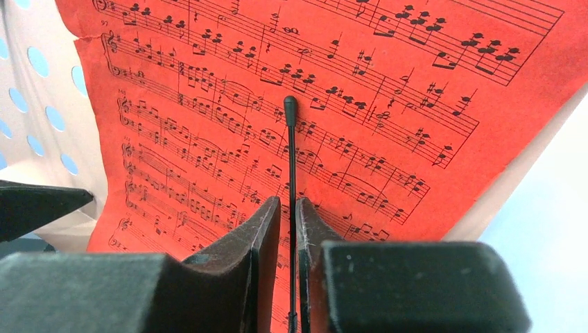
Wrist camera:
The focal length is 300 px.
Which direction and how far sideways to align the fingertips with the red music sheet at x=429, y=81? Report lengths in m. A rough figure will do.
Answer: 0.06 to the right
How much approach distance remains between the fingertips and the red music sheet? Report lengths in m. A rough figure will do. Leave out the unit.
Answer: 0.02
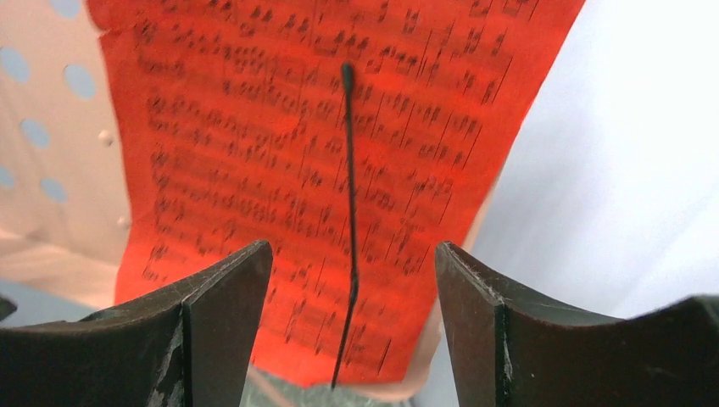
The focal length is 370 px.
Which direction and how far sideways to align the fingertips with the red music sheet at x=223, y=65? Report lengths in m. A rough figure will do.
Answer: 0.07 to the left
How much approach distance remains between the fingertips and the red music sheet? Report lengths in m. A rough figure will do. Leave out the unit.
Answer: 0.09
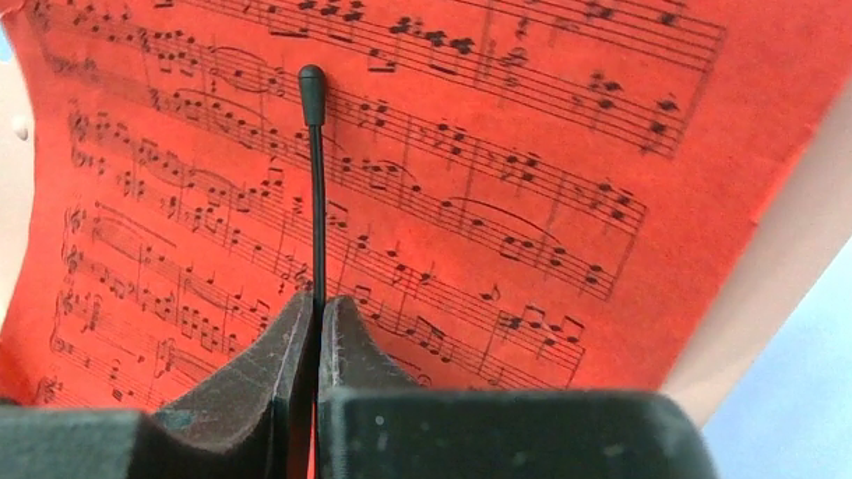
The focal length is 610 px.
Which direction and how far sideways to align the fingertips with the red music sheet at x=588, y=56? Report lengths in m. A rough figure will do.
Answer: 0.05 to the right
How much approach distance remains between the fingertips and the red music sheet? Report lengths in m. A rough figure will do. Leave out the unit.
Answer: 0.02
